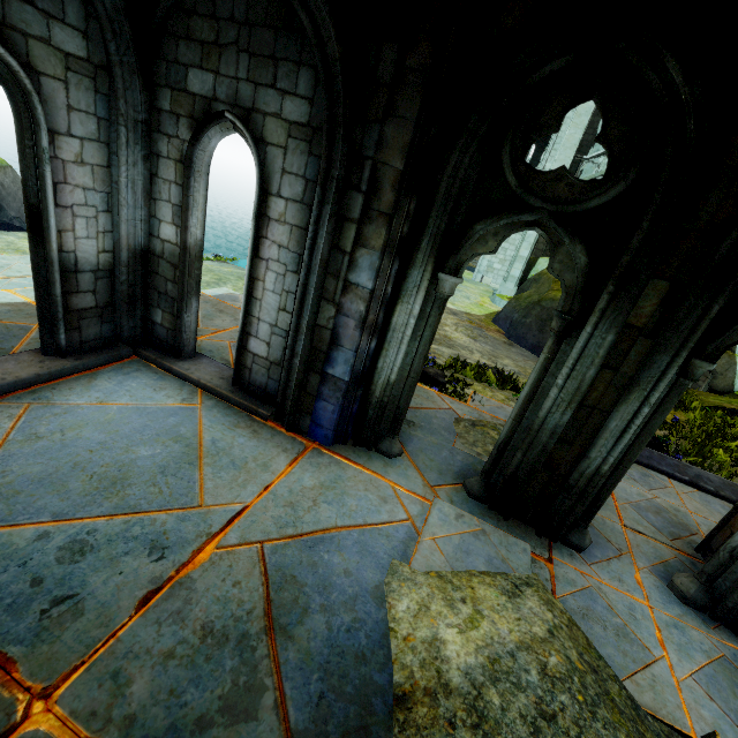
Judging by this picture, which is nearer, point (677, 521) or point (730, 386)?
point (677, 521)

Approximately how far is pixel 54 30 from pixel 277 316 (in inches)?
117

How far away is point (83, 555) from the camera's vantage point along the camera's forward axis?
255 cm

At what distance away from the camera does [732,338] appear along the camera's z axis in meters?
2.95

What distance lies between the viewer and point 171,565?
8.66 ft

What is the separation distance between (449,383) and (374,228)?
4.43 m

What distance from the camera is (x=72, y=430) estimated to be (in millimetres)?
3500

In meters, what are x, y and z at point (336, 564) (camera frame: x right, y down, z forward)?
(-0.27, 1.58, 2.99)

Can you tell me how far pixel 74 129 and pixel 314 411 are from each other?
3.58m

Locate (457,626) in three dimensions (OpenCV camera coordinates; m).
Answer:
(0.63, 1.85, 2.65)

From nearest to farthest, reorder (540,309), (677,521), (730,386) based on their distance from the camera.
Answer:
(677,521) → (540,309) → (730,386)

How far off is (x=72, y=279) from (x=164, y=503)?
2.75 meters

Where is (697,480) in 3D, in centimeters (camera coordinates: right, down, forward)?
(523, 177, 588)

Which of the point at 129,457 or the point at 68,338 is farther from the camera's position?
the point at 68,338

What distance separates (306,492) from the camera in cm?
358

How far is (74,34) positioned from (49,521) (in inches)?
162

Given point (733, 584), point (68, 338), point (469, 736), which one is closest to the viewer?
point (469, 736)

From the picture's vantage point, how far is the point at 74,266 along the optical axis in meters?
3.99

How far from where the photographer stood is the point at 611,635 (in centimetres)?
310

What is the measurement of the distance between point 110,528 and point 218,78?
13.3 ft

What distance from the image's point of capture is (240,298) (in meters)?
8.41

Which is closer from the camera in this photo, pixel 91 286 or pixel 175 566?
pixel 175 566

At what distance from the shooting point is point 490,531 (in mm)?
3777
